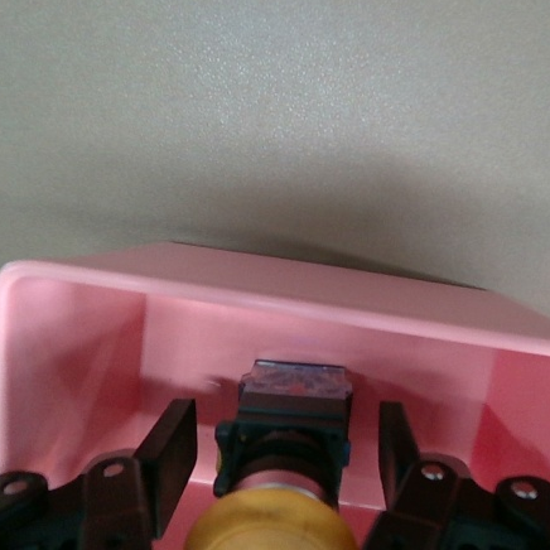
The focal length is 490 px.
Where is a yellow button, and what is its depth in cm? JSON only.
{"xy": [250, 519], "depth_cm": 10.1}
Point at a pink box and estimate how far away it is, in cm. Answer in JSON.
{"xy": [105, 336], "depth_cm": 14.7}
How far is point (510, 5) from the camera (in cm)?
15.6
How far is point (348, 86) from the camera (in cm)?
16.2
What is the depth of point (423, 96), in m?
0.162
